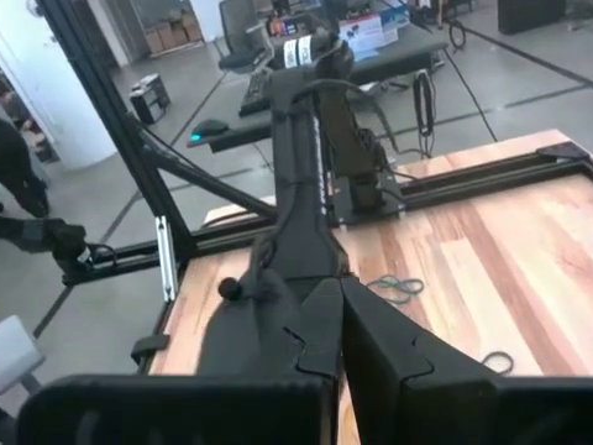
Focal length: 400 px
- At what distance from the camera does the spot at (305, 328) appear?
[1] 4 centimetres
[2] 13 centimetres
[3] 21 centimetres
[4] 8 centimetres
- [4]
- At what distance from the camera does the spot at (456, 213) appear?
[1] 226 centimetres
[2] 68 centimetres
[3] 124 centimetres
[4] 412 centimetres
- [2]
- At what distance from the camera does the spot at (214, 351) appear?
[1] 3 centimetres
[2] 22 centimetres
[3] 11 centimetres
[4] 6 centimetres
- [2]
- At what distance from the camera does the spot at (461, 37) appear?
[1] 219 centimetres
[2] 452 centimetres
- [2]
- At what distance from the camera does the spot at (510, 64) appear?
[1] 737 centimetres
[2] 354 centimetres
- [2]
